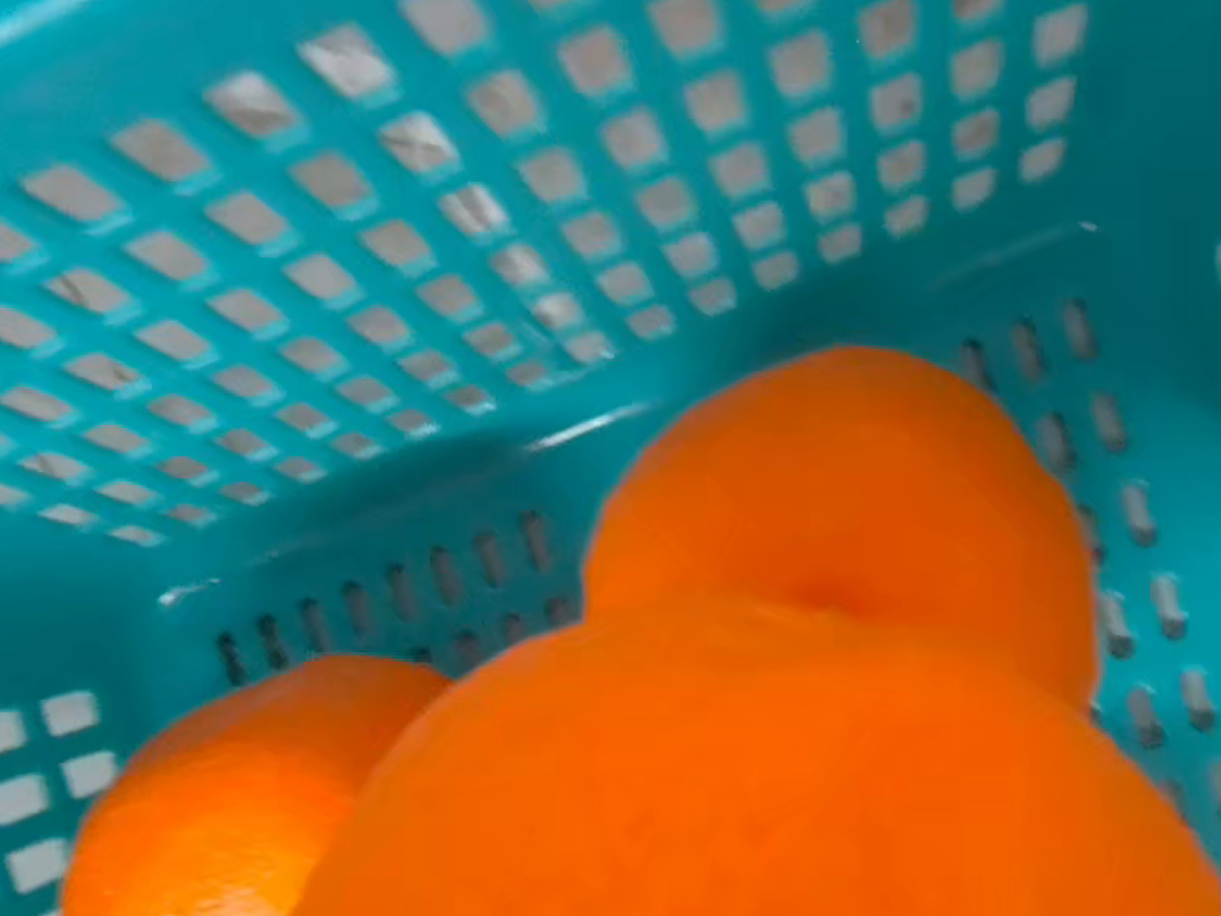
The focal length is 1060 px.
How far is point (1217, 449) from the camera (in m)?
0.170
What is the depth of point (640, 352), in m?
0.171
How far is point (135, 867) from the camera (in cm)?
13.3
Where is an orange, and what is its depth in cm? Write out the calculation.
Location: (847, 488)
Edges: (633, 463), (1085, 548)
Size in the image = √((1085 - 633)² + (548 - 463)²) = 460 px
Real size ≈ 5.8 cm
Depth = focal length × real size / size in the image = 1060 × 5.8 / 460 = 13.4 cm
